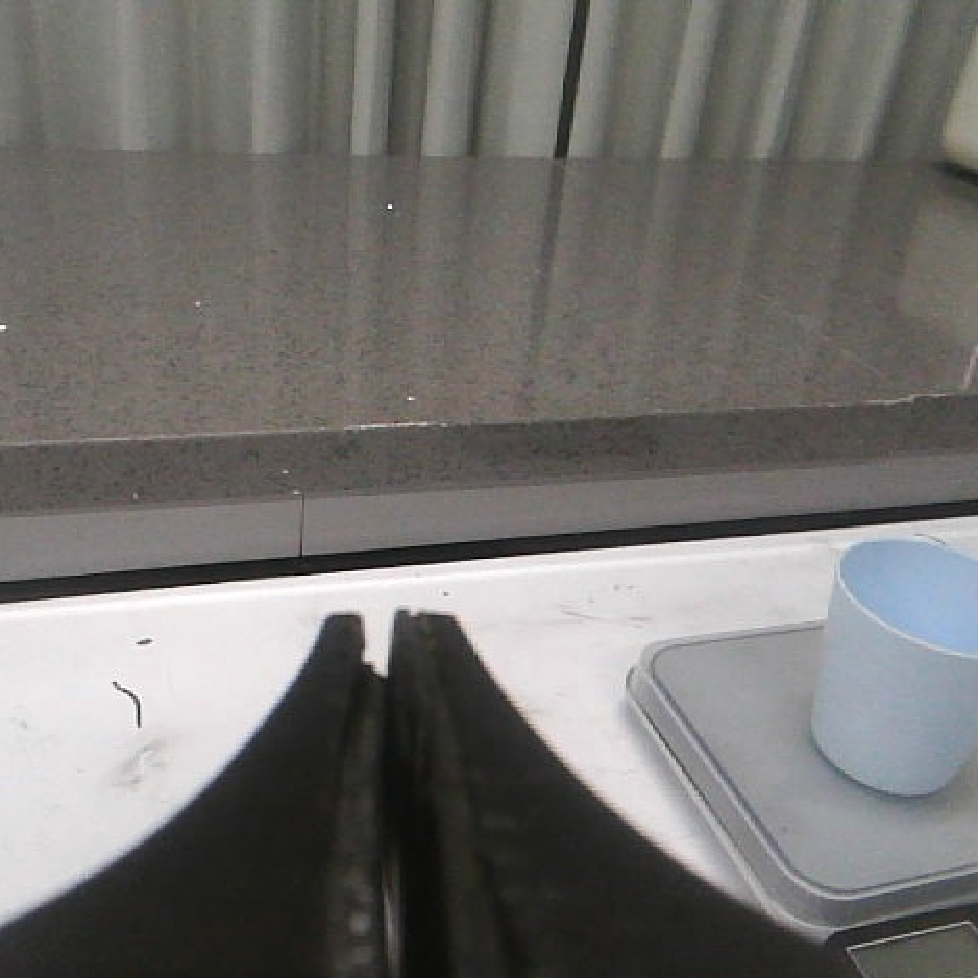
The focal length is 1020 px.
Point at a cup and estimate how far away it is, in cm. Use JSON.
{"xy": [916, 714], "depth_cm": 38.5}
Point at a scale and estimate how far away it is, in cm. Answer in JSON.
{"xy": [933, 887], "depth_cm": 38.4}
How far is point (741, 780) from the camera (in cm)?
41.5
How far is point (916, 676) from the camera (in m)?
0.376
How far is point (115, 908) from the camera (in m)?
0.063
